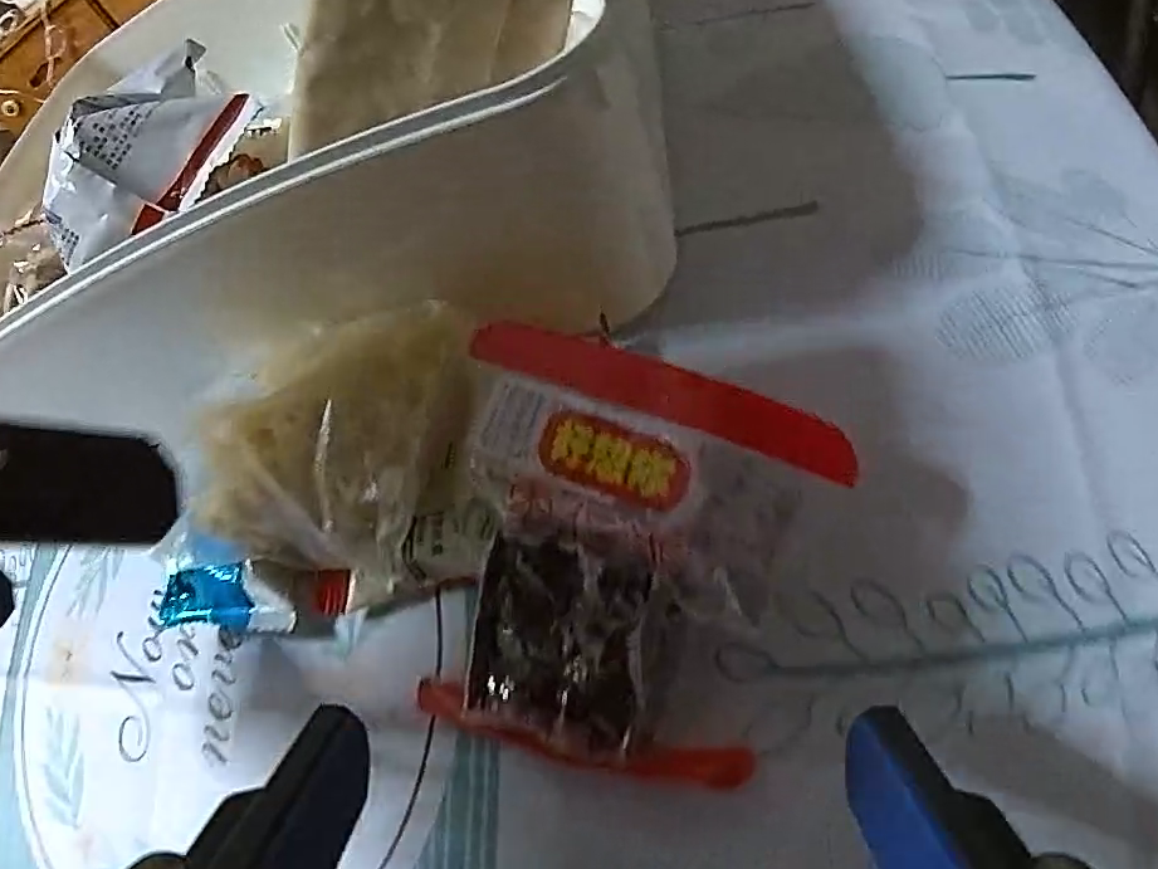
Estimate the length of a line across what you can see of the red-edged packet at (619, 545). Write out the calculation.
Actual size ≈ 7.9 cm
Edge pixels: (551, 754), (678, 367)
Size in pixels = √((678 - 551)² + (754 - 367)²) = 407 px
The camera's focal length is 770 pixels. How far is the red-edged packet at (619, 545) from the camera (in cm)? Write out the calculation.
Depth = focal length · actual size / size in pixels = 770 · 7.9 / 407 = 14.9 cm
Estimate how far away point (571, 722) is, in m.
0.146
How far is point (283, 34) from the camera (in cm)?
32.3
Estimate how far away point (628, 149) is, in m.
0.156
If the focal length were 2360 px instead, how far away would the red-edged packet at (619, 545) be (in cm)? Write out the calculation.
Depth = focal length · actual size / size in pixels = 2360 · 7.9 / 407 = 45.8 cm
